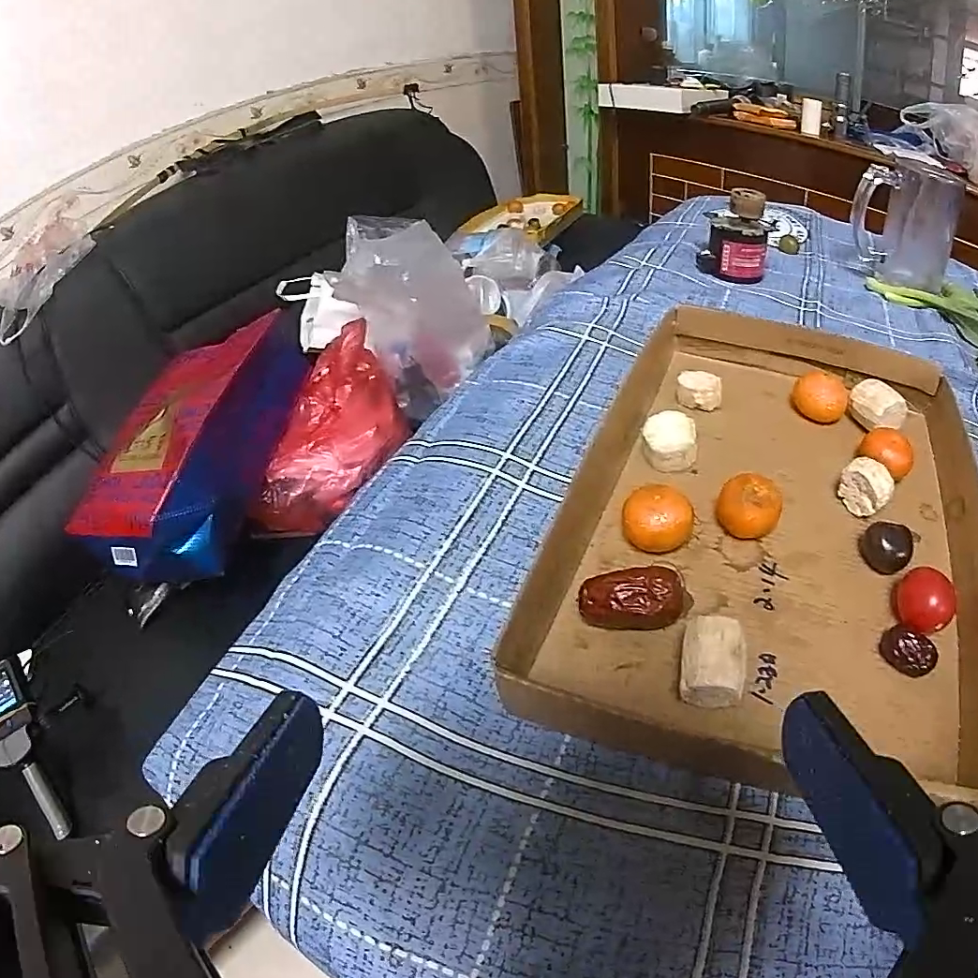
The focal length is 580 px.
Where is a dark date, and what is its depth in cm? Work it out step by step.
Pixel: (631, 600)
Edges: (578, 598), (689, 598)
Span in the image = 689 - 578 = 111 px
Actual span ≈ 4.7 cm
Depth = focal length · actual span / span in the image = 580 · 4.7 / 111 = 24.6 cm
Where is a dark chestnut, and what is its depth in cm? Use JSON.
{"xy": [886, 544], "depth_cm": 24.6}
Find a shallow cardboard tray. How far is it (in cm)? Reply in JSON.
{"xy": [808, 603], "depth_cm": 24.6}
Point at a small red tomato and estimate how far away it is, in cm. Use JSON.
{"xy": [923, 595], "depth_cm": 22.0}
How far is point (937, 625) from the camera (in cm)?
21.6
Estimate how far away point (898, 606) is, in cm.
23.1
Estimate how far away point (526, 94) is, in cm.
118.8
